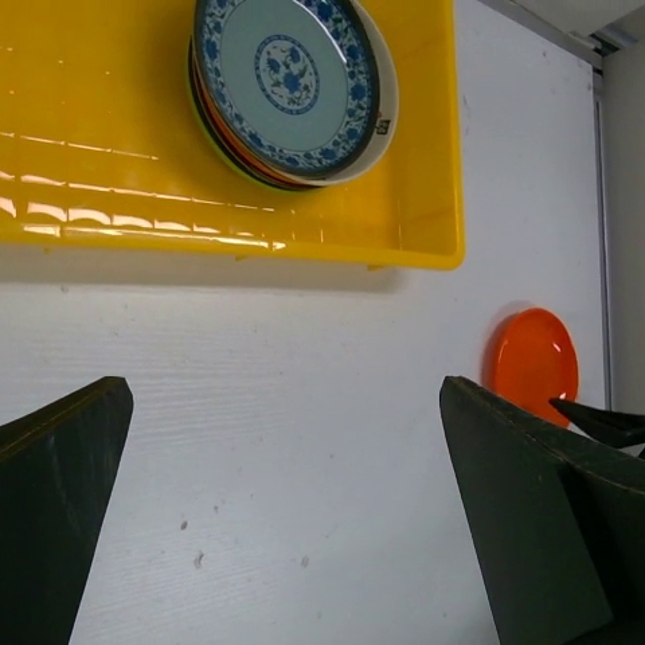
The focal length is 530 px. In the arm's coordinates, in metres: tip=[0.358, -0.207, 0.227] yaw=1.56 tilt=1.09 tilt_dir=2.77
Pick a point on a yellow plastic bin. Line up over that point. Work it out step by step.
Yellow plastic bin: pixel (70, 136)
Spot straight below the gripper: (104, 384)
Error right in the picture ≈ -0.026 m
Error up in the picture ≈ 0.151 m
Picture right, in the arm's axes = (cos(yaw), sin(yaw)) = (cos(1.56), sin(1.56)) = (0.011, 1.000)
Picture up, in the arm's axes = (-sin(yaw), cos(yaw)) = (-1.000, 0.011)
Move = error right × picture right + error up × picture up = -0.026 × (0.011, 1.000) + 0.151 × (-1.000, 0.011) = (-0.151, -0.024) m
Goal = tip + move = (0.358, -0.207) + (-0.151, -0.024) = (0.207, -0.231) m
Distance to move = √((-0.151)² + (-0.024)²) = 0.153 m
Lined up already (within 0.02 m)? 0.153 ≥ 0.02, so no
